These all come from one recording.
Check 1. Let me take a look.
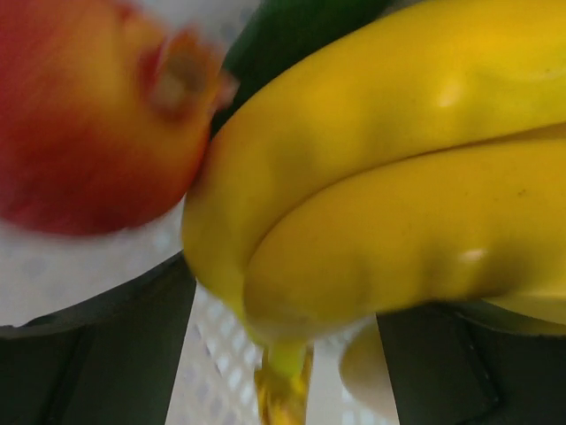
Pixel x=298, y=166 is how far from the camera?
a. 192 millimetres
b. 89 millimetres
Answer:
b
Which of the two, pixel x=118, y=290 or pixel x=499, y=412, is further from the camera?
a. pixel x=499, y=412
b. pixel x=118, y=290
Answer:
b
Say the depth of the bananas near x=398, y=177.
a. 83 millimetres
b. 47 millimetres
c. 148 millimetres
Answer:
a
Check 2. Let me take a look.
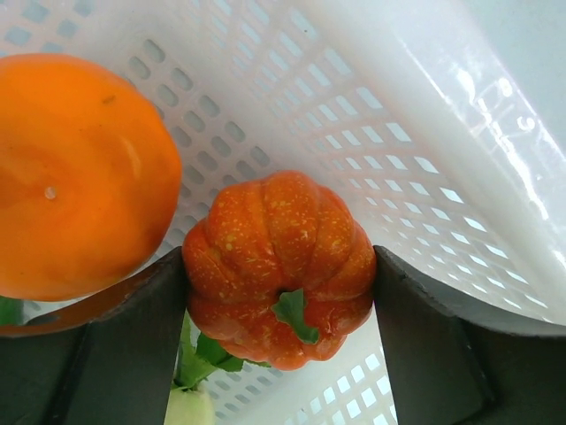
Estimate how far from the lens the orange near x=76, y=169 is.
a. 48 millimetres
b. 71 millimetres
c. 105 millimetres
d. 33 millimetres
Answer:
c
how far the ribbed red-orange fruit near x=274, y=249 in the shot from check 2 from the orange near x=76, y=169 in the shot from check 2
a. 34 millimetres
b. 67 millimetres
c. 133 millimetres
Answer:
b
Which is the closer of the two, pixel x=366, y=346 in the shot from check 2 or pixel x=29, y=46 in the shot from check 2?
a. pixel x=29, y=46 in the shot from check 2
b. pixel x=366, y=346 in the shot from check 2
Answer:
a
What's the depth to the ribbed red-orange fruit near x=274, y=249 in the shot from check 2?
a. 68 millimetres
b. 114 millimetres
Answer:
b
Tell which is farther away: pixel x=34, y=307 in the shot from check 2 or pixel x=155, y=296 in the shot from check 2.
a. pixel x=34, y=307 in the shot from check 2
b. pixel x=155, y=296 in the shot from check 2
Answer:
a
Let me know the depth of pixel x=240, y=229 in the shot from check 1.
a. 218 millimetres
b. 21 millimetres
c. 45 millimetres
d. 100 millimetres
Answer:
d
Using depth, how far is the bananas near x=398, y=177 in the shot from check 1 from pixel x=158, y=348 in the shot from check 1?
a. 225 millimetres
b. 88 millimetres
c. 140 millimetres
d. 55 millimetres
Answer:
b
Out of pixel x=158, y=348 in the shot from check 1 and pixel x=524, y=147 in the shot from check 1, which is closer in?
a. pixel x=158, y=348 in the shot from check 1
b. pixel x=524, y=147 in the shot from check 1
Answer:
b
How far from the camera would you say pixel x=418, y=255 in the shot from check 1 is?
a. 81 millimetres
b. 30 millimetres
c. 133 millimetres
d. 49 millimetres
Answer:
a
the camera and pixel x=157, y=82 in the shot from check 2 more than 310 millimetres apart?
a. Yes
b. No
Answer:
b
